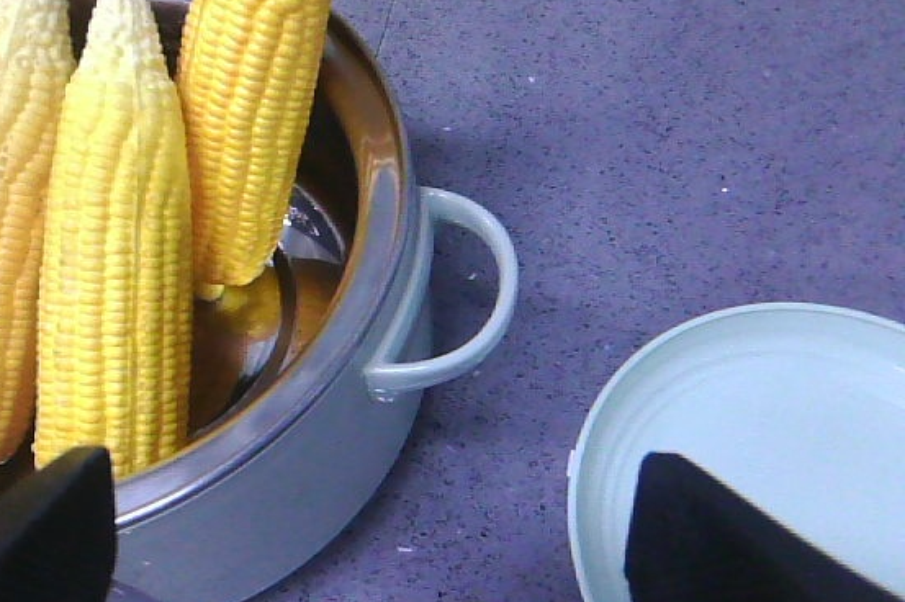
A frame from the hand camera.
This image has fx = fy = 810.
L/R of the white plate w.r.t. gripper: Right.
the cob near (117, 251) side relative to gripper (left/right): Left.
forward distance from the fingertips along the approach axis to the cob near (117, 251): 151 mm.
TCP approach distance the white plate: 211 mm.
